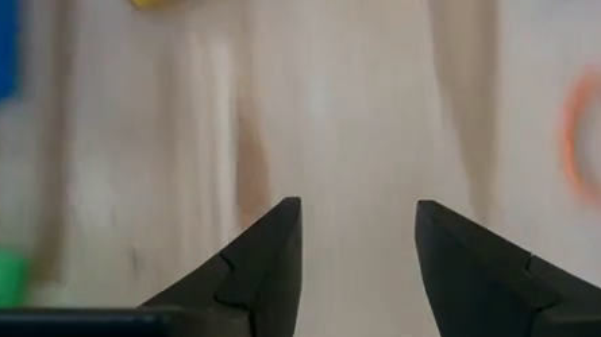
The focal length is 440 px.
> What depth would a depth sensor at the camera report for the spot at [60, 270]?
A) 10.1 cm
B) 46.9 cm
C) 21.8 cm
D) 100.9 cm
C) 21.8 cm
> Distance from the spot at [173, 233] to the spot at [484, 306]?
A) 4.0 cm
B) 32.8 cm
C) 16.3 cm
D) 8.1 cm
C) 16.3 cm
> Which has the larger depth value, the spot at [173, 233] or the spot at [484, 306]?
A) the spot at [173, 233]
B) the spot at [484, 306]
A) the spot at [173, 233]
